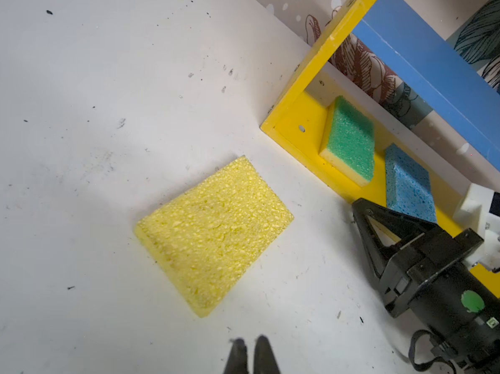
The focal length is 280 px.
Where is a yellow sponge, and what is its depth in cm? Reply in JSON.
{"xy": [214, 234], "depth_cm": 21.7}
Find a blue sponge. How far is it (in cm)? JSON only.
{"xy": [408, 186], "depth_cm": 38.6}
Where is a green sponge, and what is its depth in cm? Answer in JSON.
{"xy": [350, 141], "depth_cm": 35.6}
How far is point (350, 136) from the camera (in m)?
0.363
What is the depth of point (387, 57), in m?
0.237
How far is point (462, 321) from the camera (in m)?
0.214
